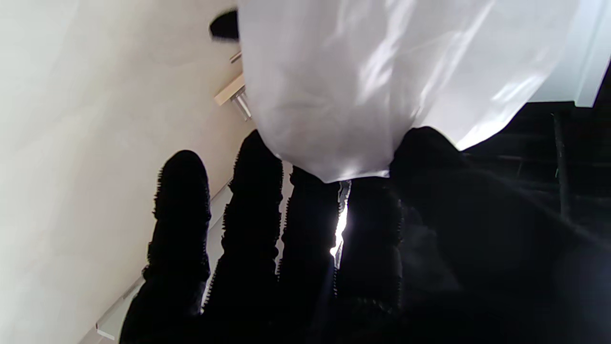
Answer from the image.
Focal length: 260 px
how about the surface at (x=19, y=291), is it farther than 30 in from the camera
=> No
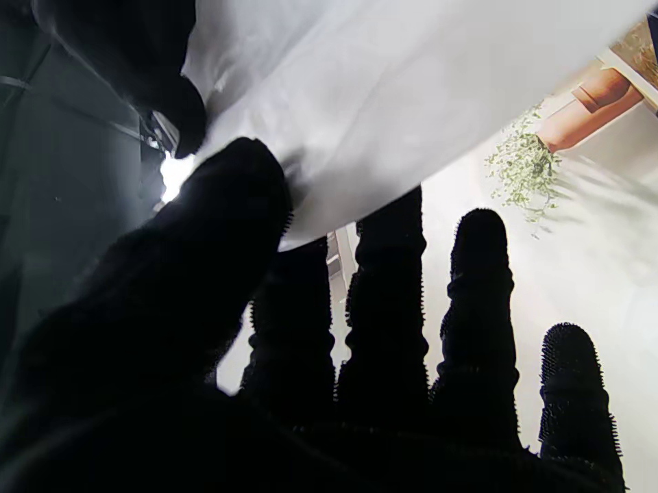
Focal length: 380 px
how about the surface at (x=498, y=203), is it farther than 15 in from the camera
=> Yes
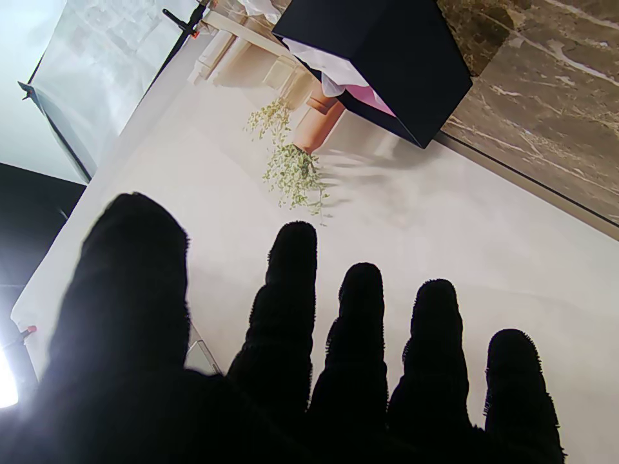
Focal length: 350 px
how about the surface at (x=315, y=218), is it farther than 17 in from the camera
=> Yes
